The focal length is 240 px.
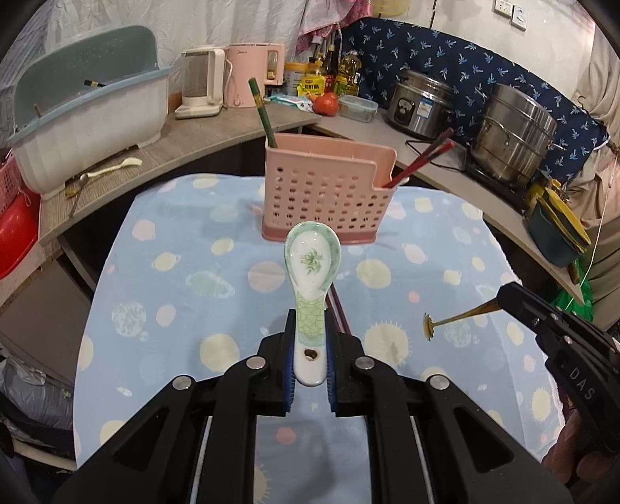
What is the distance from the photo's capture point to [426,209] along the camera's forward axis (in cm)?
47.7

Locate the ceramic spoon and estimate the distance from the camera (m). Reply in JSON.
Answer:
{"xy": [312, 268], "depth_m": 0.152}

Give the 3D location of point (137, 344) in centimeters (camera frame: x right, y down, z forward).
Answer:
(-20.7, 11.1, 22.4)

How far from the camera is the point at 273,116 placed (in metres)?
0.638

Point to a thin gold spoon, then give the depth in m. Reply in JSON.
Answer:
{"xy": [479, 310], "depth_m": 0.152}

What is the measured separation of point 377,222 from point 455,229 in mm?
209

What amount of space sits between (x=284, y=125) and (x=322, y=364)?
2.104 ft

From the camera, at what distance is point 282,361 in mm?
82

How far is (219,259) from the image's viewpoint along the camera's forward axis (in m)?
0.326

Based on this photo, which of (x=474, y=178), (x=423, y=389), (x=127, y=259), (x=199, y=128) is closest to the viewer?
(x=423, y=389)

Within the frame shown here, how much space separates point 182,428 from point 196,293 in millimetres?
263

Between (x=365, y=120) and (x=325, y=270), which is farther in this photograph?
(x=365, y=120)

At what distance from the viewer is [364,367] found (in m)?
0.075

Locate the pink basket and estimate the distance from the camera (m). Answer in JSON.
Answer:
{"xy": [325, 201], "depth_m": 0.322}

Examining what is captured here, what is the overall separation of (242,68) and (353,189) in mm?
620

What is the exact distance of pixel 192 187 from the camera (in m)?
0.410

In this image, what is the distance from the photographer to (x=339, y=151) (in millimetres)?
331

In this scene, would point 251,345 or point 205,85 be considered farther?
point 205,85

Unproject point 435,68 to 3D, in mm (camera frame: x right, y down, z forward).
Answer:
(580, -850, 780)

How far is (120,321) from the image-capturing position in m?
0.234
